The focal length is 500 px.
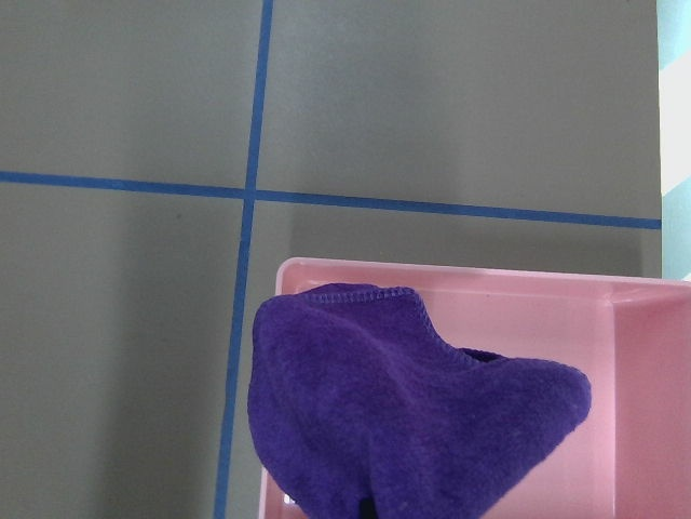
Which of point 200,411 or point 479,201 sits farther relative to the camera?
point 479,201

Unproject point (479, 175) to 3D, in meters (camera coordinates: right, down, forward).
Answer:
(0.136, -0.083, 0.506)

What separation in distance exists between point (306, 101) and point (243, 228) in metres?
0.145

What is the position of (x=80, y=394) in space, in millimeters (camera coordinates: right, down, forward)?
(-246, 126, 461)

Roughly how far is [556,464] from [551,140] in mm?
319

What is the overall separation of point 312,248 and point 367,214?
0.064 m

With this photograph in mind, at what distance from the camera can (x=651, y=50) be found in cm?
53.5

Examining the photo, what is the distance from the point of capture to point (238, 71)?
1.665 ft

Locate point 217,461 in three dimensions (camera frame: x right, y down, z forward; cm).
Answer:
(-11.7, 18.6, 45.6)

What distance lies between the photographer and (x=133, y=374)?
0.464 m

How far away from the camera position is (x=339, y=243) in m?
0.488

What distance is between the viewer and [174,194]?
48.8 cm

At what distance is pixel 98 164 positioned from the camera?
48.9 centimetres

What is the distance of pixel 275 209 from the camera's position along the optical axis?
489 mm

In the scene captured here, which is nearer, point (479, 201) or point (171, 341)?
point (171, 341)

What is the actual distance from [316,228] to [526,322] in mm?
220

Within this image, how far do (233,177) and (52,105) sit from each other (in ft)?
0.640

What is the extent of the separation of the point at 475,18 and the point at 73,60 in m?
0.417

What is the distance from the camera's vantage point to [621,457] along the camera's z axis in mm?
464

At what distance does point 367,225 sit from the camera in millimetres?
493

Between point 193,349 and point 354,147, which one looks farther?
point 354,147
